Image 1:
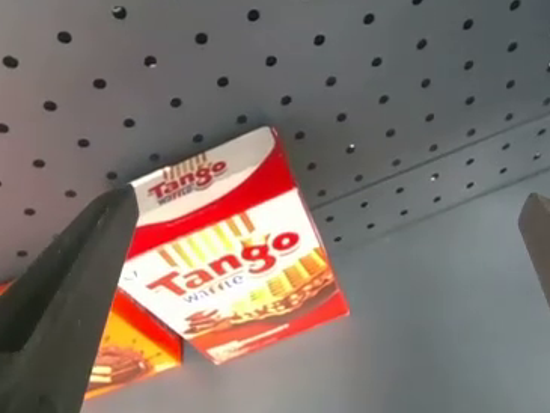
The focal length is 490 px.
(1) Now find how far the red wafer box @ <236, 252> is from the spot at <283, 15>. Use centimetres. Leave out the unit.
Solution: 11
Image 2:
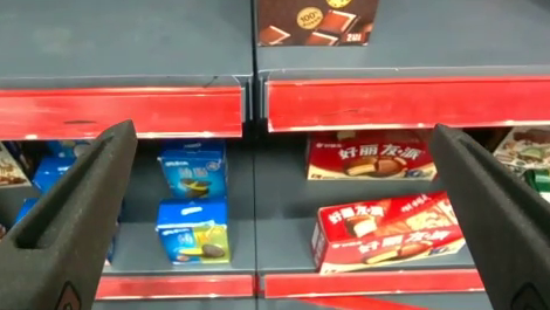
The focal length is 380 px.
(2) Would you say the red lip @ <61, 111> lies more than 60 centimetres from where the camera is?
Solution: No
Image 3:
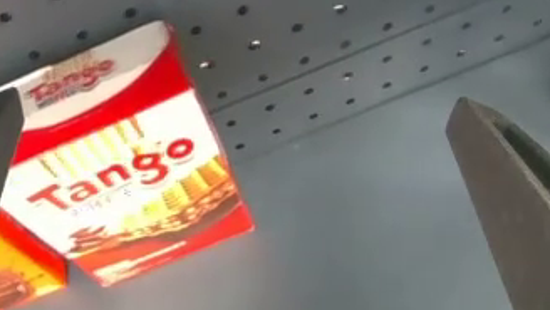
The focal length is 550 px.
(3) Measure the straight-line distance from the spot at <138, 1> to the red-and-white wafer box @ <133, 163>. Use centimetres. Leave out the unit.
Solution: 7
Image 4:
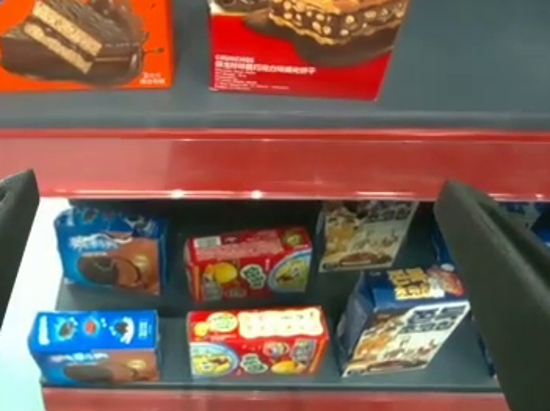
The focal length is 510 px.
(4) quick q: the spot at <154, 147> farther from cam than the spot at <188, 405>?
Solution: No
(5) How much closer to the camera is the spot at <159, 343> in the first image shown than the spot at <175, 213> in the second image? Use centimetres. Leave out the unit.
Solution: 24
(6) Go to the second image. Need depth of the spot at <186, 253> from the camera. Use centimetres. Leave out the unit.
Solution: 62
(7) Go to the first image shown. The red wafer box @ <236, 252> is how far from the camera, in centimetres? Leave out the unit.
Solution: 24
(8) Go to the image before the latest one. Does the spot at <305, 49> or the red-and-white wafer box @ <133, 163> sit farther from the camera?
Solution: spot at <305, 49>
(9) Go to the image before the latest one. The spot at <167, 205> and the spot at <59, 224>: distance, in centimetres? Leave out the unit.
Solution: 5
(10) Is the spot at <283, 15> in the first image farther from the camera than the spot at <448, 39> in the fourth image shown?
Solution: No
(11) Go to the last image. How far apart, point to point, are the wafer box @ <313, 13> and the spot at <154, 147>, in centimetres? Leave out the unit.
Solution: 11
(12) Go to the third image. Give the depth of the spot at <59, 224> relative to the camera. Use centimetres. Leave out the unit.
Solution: 25
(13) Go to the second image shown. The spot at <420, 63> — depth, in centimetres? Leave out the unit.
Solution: 30
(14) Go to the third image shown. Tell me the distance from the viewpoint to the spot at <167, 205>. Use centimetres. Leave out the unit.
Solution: 27
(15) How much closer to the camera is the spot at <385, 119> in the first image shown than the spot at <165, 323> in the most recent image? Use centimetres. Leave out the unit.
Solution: 34
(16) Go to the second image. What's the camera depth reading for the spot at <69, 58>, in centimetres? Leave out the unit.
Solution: 30
